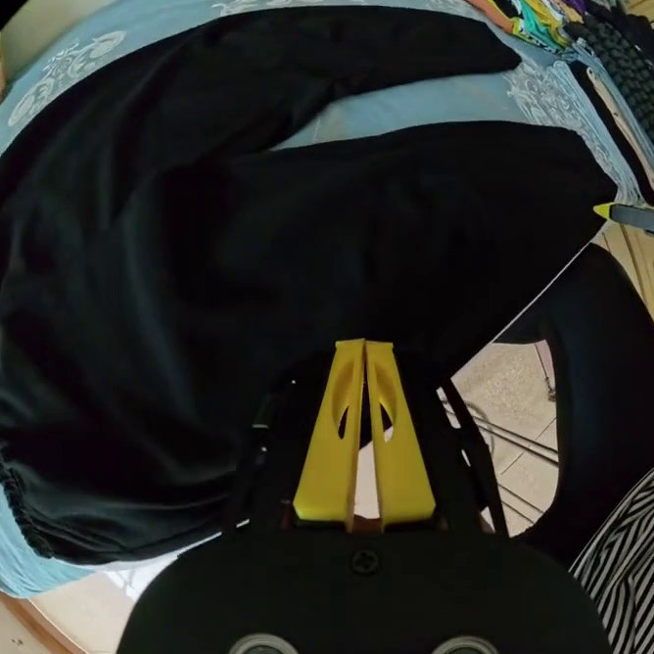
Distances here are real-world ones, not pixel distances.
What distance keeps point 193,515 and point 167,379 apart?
0.401 feet

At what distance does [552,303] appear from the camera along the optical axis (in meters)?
0.348

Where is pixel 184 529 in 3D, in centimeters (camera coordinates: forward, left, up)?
(19.3, 13.9, -17.8)

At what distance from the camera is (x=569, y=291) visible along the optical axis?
316 millimetres

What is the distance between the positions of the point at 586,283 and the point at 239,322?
468 millimetres

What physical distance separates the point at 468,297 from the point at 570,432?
308 millimetres

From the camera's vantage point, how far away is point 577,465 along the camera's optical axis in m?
0.273

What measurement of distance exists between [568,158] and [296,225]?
0.470 m

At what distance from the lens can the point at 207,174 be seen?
230 millimetres

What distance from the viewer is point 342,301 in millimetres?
244

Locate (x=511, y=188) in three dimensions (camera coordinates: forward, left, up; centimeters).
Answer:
(27.6, -22.5, 18.3)

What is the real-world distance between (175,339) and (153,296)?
4.2 centimetres

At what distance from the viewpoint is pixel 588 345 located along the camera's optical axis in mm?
287

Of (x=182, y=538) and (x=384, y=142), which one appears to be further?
(x=384, y=142)

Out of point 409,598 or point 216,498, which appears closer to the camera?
point 409,598

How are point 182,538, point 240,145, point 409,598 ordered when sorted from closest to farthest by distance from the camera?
point 409,598, point 182,538, point 240,145

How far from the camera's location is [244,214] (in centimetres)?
23.4

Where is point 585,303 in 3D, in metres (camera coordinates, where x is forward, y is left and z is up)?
(0.295, -0.381, 0.047)

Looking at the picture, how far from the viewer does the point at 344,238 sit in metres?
0.248

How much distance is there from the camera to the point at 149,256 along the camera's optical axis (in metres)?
0.206

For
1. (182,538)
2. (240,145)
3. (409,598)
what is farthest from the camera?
(240,145)

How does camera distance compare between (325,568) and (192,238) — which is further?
(192,238)

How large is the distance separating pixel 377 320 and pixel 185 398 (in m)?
0.181
